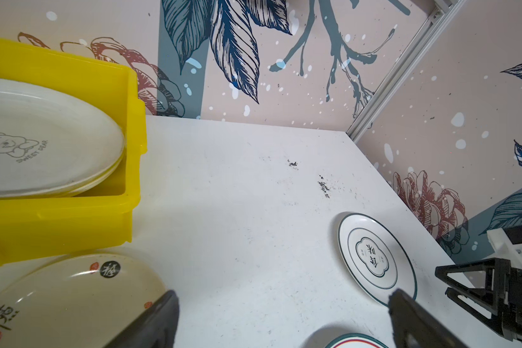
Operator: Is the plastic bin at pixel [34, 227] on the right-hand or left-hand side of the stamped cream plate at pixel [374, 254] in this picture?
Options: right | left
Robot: left
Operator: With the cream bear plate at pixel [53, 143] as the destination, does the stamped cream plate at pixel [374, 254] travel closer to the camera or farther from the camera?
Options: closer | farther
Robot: closer
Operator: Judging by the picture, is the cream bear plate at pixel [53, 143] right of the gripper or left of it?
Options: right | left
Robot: left
